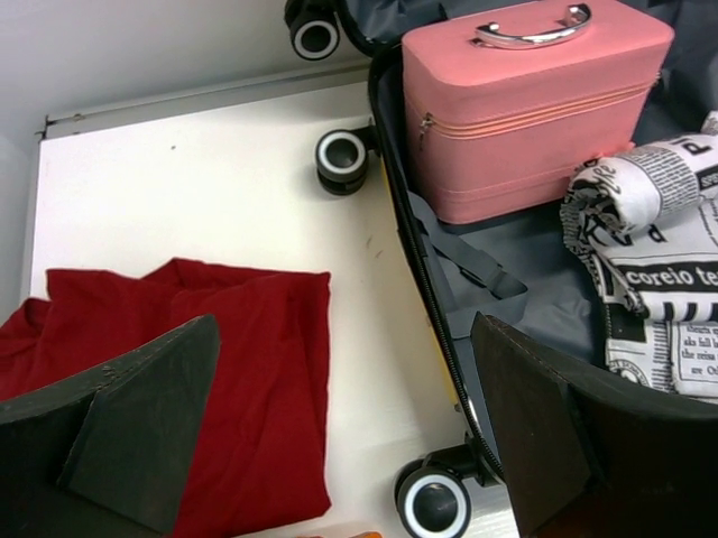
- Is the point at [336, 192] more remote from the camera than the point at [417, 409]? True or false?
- True
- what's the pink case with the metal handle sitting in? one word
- Suitcase
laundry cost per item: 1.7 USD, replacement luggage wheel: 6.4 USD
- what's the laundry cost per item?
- The laundry cost is 1.7 USD per item.
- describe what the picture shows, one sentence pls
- Two dark gripper fingers reach over a white surface with a red cloth on the left and an open suitcase on the right holding a pink case and a black-and-white printed fabric.
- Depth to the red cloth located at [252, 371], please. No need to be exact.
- Somewhere near 15 in.
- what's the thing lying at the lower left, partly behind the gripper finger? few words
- a red cloth
